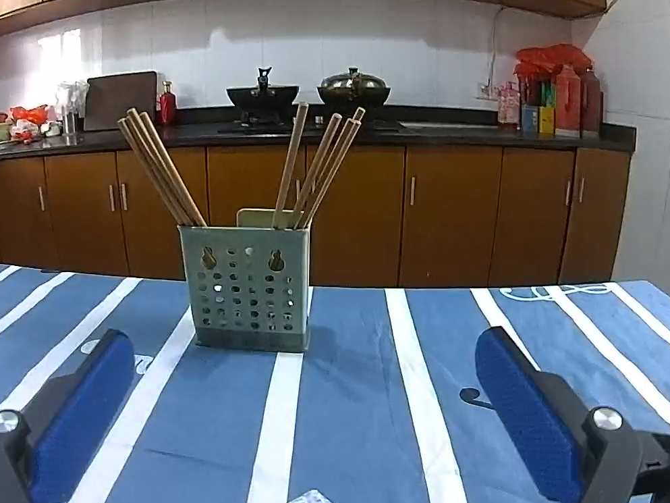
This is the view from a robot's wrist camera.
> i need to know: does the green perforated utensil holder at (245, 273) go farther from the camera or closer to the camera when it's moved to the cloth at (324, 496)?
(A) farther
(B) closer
B
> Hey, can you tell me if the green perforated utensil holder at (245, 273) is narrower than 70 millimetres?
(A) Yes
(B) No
B
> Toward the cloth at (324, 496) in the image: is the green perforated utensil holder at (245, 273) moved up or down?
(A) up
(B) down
B
